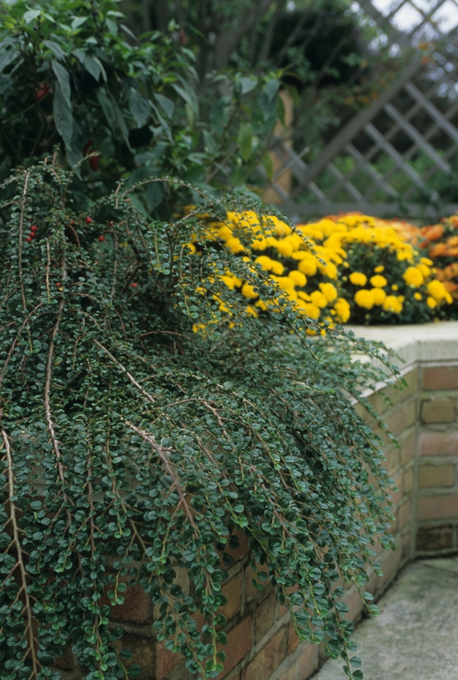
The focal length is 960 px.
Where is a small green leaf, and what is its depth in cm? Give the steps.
Position in the image: (63, 116)
Edges: (56, 83), (69, 149)
Size in the image = sqrt((69 - 56)^2 + (149 - 83)^2) = 67 px
Real size ≈ 11.5 cm
Distance = focal length * real size / size in the image = 960 * 11.5 / 67 = 164.8 cm
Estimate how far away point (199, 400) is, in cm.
127.4
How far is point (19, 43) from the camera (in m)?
1.704
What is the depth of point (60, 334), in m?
1.356
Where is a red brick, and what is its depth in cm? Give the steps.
Position in the image: (232, 597)
Edges: (228, 620), (239, 572)
Size in the image = sqrt((239 - 228)^2 + (620 - 572)^2) = 49 px
Real size ≈ 6.7 cm
Distance = focal length * real size / size in the image = 960 * 6.7 / 49 = 131.3 cm
